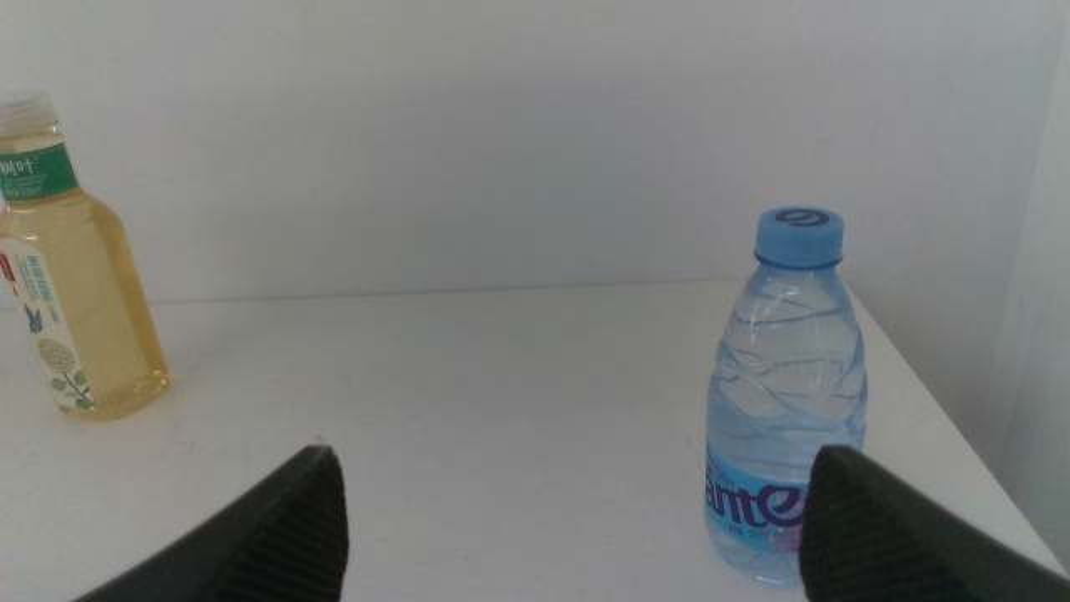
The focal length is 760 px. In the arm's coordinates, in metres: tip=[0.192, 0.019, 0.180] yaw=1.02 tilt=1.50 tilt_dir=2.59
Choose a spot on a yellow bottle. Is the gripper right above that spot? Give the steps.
Yellow bottle: pixel (67, 270)
Where the gripper would land: below the picture
Offset right in the picture ≈ -0.290 m
Offset up in the picture ≈ 0.324 m
Picture right, in the arm's axes = (cos(yaw), sin(yaw)) = (cos(1.02), sin(1.02)) = (0.523, 0.852)
Picture up, in the arm's axes = (-sin(yaw), cos(yaw)) = (-0.852, 0.523)
Move = offset right · picture right + offset up · picture up = -0.290 · (0.523, 0.852) + 0.324 · (-0.852, 0.523) = (-0.428, -0.078) m
Target = tip + move = (0.192, 0.019) + (-0.428, -0.078) = (-0.236, -0.059) m
Length of the move = √((-0.428)² + (-0.078)²) = 0.435 m
Lined up (within 0.02 m)? 0.435 ≥ 0.02, so no
